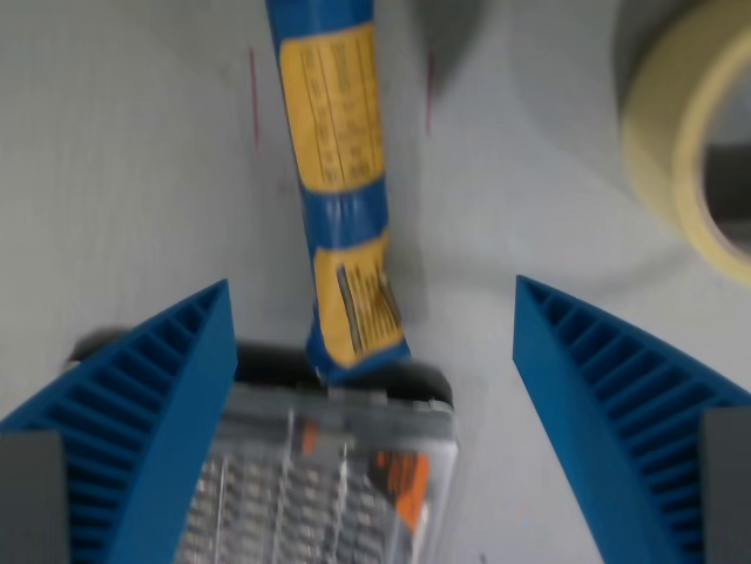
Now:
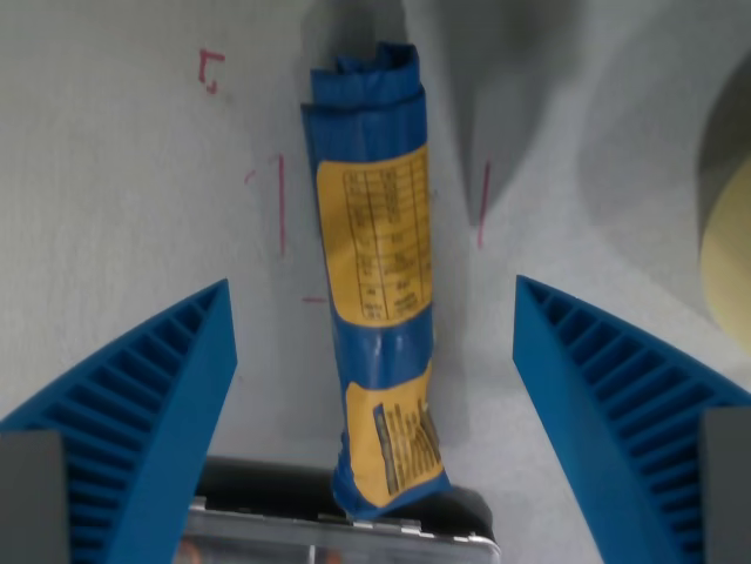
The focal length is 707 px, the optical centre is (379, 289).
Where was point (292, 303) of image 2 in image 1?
[266, 190]
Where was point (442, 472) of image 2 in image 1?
[403, 341]
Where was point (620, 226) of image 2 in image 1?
[549, 111]
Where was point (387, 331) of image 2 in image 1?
[345, 196]
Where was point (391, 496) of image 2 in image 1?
[356, 355]
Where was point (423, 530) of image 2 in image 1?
[388, 401]
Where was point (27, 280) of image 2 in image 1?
[33, 171]
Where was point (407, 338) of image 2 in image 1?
[362, 202]
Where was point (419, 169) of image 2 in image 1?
[365, 44]
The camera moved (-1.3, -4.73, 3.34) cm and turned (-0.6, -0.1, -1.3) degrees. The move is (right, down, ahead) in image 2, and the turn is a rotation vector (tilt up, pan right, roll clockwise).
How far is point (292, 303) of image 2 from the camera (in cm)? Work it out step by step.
Match in image 1: (266, 190)
Lens distortion: small
Corrected for the turn = (266, 190) rotated by (0.6, 0.1, 1.3) degrees = (269, 180)
Shift in y = 180 - 303 = -123 px
Pixels from centre = 180 - 289 = -109 px
Depth = (focal length · move down - pixels from centre · move ahead) / shift = (707 · (-4.73) - (-109) · 3.34) / (-123) = (-3344.11 - (-364.06)) / (-123) = -2980.05 / (-123) = 24.2 cm
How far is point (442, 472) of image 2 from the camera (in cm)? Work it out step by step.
Match in image 1: (403, 341)
Lens distortion: small
Corrected for the turn = (403, 341) rotated by (0.6, 0.1, 1.3) degrees = (403, 334)
Shift in y = 334 - 472 = -138 px
Pixels from centre = 334 - 289 = 45 px
Depth = (focal length · move down - pixels from centre · move ahead) / shift = (707 · (-4.73) - 45 · 3.34) / (-138) = (-3344.11 - 150.3) / (-138) = -3494.41 / (-138) = 25.3 cm
